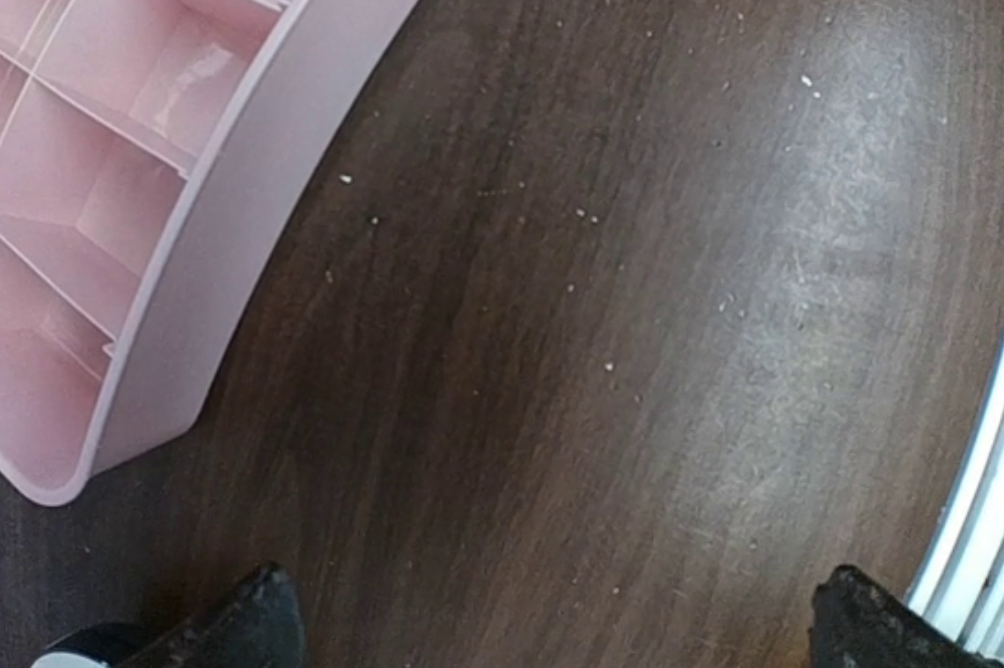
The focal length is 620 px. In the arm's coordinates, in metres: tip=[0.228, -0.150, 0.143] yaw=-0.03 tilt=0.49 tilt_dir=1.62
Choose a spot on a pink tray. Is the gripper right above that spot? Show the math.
Pink tray: pixel (107, 248)
Going straight down, the gripper lands at: (573, 451)
Gap right in the image ≈ -0.210 m
Gap up in the image ≈ 0.080 m
Image right, in the arm's axes = (cos(yaw), sin(yaw)) = (cos(-0.03), sin(-0.03)) = (1.000, -0.030)
Image up, in the arm's axes = (-sin(yaw), cos(yaw)) = (0.030, 1.000)
Move = gap right * image right + gap up * image up = -0.210 * (1.000, -0.030) + 0.080 * (0.030, 1.000) = (-0.208, 0.086) m
Target = tip + move = (0.228, -0.150) + (-0.208, 0.086) = (0.020, -0.064) m
Length of the move = sqrt((-0.208)^2 + 0.086^2) = 0.225 m
Lined up (within 0.02 m)? 0.225 >= 0.02, so no
